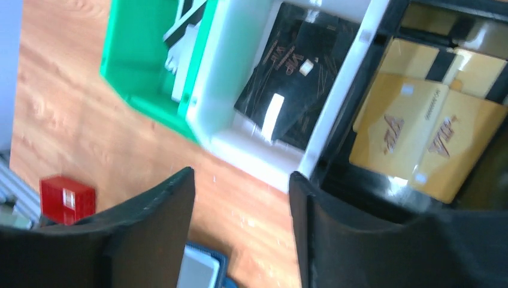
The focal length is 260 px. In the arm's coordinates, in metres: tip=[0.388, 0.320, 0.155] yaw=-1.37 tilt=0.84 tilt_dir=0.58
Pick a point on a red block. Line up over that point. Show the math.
Red block: at (67, 197)
Going straight down, the gripper lands at: (293, 148)
Gap right in the picture: about -0.373 m
Gap up in the picture: about -0.097 m
Picture right, in the arm's axes = (cos(yaw), sin(yaw)) = (cos(-1.37), sin(-1.37)) = (0.199, -0.980)
Picture up, in the arm's axes = (-sin(yaw), cos(yaw)) = (0.980, 0.199)
Move = gap right * picture right + gap up * picture up = -0.373 * (0.199, -0.980) + (-0.097) * (0.980, 0.199) = (-0.169, 0.346) m
Goal = tip + move = (0.388, 0.320) + (-0.169, 0.346) = (0.219, 0.666) m
Length of the move = sqrt((-0.169)^2 + 0.346^2) = 0.385 m
Lined up to begin with (within 0.02 m)? 0.385 >= 0.02, so no
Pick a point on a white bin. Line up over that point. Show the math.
White bin: at (244, 18)
Going straight down, the gripper lands at: (293, 148)
Gap right in the picture: about -0.036 m
Gap up in the picture: about 0.119 m
Picture right, in the arm's axes = (cos(yaw), sin(yaw)) = (cos(-1.37), sin(-1.37)) = (0.199, -0.980)
Picture up, in the arm's axes = (-sin(yaw), cos(yaw)) = (0.980, 0.199)
Move = gap right * picture right + gap up * picture up = -0.036 * (0.199, -0.980) + 0.119 * (0.980, 0.199) = (0.109, 0.059) m
Goal = tip + move = (0.388, 0.320) + (0.109, 0.059) = (0.497, 0.379) m
Length of the move = sqrt(0.109^2 + 0.059^2) = 0.124 m
Lined up to begin with (within 0.02 m)? 0.124 >= 0.02, so no
